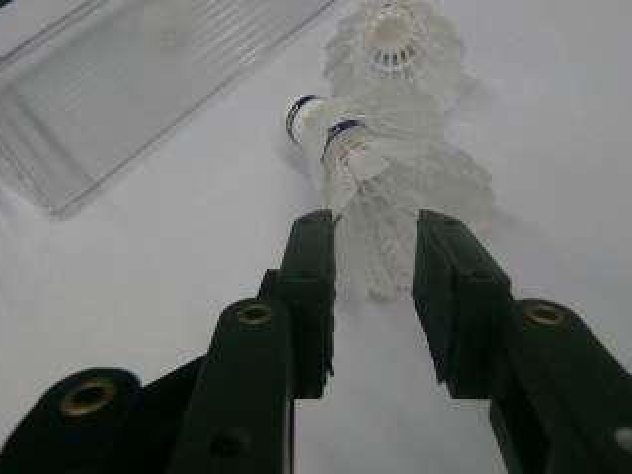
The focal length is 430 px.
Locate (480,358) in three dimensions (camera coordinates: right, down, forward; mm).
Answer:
(29, 22, 75)

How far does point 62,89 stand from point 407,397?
29.7cm

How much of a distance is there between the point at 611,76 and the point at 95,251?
0.876 ft

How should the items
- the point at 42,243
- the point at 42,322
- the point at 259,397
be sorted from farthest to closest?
the point at 42,243
the point at 42,322
the point at 259,397

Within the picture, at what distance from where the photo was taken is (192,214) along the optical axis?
217mm

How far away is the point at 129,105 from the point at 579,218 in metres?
0.257

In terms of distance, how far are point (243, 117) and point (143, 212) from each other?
7.5 cm

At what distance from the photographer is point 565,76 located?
0.205 m

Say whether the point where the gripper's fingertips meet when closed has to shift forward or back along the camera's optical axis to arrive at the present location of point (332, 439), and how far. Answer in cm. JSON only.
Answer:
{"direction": "forward", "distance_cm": 3.7}

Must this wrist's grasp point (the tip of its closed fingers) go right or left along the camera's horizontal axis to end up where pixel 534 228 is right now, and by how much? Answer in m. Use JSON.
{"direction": "right", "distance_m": 0.073}

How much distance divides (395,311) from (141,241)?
0.130 metres

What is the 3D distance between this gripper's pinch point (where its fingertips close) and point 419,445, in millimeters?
72

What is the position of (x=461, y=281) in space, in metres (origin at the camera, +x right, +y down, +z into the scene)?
(0.026, 0.008, 0.074)

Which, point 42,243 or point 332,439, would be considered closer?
point 332,439

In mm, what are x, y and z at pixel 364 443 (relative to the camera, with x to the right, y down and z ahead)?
(17, 71, 146)

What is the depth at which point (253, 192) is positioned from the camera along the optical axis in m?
0.214

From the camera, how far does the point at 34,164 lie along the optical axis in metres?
0.266

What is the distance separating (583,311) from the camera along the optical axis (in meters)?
0.149

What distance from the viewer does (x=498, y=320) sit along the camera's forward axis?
7.3 centimetres

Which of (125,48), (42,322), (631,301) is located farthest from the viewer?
(125,48)

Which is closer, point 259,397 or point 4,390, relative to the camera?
point 259,397

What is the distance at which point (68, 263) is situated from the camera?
22.0 centimetres

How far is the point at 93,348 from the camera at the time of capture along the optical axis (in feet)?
0.630

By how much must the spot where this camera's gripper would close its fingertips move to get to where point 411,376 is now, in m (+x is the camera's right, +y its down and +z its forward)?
(0.019, 0.044, 0.041)

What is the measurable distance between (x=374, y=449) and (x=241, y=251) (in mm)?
100

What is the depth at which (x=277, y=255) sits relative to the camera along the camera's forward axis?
193 millimetres
